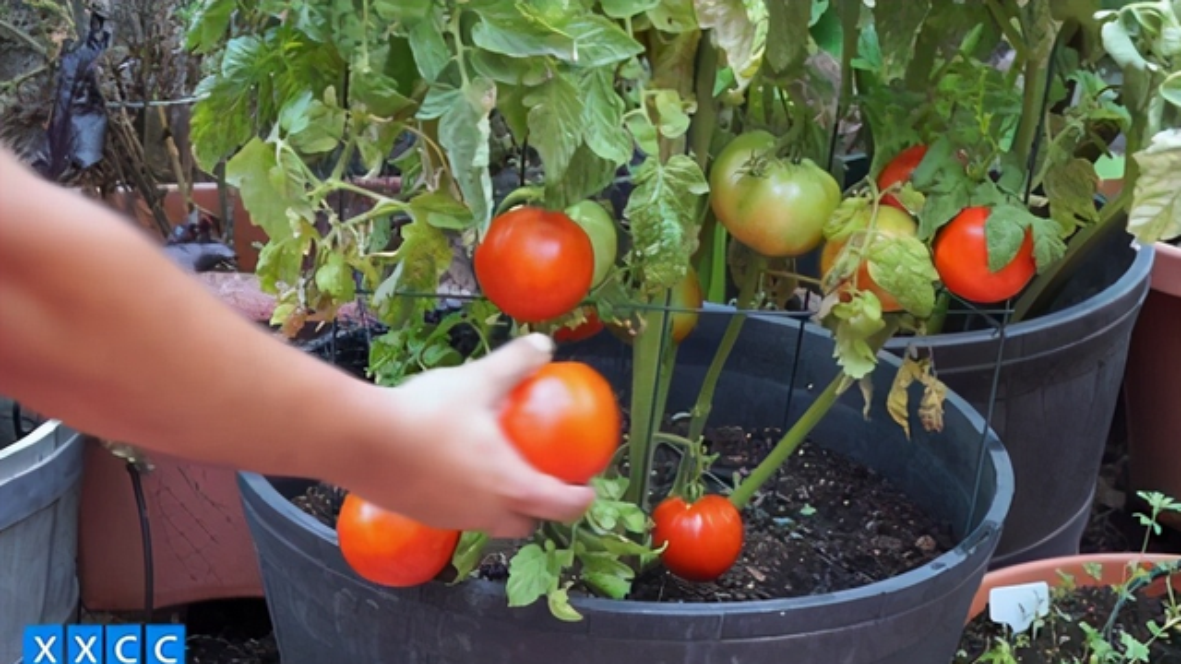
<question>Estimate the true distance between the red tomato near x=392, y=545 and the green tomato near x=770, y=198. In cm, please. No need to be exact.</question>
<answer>Roughly 30 cm in a straight line.</answer>
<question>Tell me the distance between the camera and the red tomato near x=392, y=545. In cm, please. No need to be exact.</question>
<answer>I'd say 107 cm.</answer>
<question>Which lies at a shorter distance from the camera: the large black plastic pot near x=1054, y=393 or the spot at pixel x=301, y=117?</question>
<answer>The spot at pixel x=301, y=117 is nearer the lens.</answer>
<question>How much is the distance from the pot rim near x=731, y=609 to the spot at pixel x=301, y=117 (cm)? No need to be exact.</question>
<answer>It comes to 37 cm.</answer>
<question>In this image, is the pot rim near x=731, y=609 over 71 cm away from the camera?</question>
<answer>Yes.</answer>
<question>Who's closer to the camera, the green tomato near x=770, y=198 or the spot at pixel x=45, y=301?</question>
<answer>It looks like the spot at pixel x=45, y=301 is nearer.</answer>
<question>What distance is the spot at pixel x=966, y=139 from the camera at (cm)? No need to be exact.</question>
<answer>114 cm, roughly.</answer>
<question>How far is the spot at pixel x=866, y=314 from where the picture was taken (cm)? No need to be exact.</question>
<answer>It's about 109 cm away.</answer>
